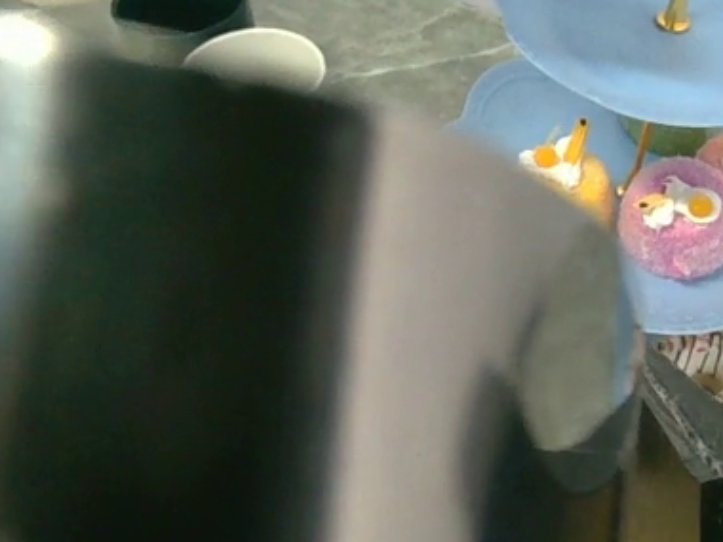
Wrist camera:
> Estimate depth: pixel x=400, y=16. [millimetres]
Roughly 691 millimetres
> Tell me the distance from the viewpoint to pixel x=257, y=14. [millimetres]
Roughly 707 millimetres
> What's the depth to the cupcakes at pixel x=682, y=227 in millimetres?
Roughly 341 millimetres
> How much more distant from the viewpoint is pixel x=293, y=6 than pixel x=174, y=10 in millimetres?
Roughly 94 millimetres
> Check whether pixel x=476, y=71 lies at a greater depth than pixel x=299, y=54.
Yes
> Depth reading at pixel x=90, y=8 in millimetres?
Roughly 726 millimetres
